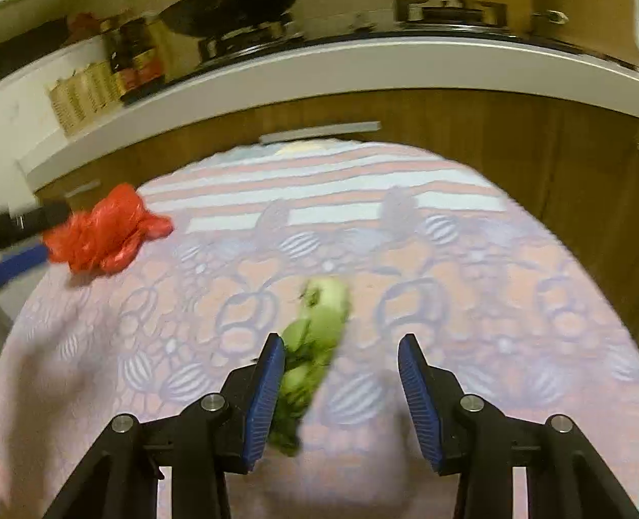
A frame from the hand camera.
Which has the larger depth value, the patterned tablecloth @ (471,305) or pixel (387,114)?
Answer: pixel (387,114)
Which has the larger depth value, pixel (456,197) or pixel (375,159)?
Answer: pixel (375,159)
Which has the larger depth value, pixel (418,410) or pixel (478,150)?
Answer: pixel (478,150)
